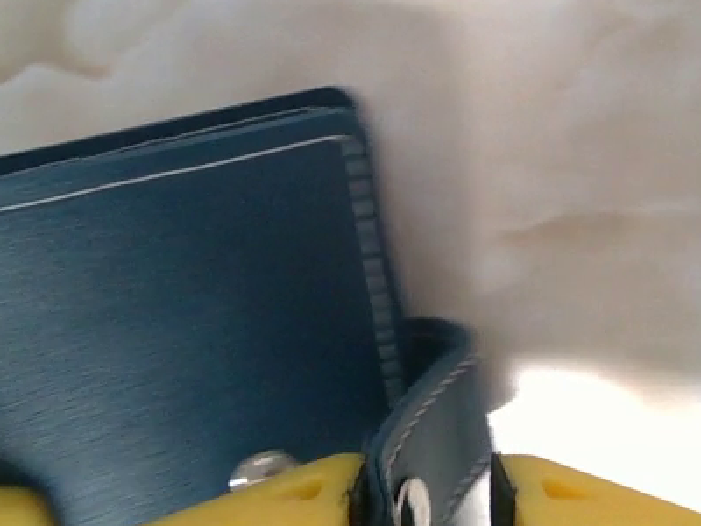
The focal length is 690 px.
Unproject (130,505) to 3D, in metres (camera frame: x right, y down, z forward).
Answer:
(-0.043, 0.048, 0.145)

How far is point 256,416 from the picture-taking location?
132 millimetres

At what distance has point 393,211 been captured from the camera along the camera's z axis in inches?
4.65

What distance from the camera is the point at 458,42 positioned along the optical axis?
0.348ft

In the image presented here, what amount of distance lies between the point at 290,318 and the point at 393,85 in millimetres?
45

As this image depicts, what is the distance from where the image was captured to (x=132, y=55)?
130mm

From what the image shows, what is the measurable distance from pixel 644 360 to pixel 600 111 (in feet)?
0.13

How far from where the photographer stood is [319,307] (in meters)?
0.12

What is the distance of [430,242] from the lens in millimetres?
117

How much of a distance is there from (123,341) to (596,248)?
0.09 meters

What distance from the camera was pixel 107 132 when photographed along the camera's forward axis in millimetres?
136

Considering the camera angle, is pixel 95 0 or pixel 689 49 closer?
pixel 689 49

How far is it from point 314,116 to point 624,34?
50 mm

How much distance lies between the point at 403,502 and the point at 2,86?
113 millimetres

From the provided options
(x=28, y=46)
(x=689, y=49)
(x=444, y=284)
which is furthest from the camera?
(x=28, y=46)

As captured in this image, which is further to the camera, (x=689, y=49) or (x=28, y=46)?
(x=28, y=46)

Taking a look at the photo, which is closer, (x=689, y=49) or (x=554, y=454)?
(x=689, y=49)

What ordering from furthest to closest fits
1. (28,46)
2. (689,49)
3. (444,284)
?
(28,46), (444,284), (689,49)

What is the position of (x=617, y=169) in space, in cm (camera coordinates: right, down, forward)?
(4.1, -1.4, 10.2)

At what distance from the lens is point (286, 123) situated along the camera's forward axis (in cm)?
11.5

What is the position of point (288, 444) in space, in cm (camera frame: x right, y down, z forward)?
(-1.1, 3.3, 13.2)

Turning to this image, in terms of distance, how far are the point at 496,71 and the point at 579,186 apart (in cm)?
2.2

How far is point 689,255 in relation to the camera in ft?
0.33
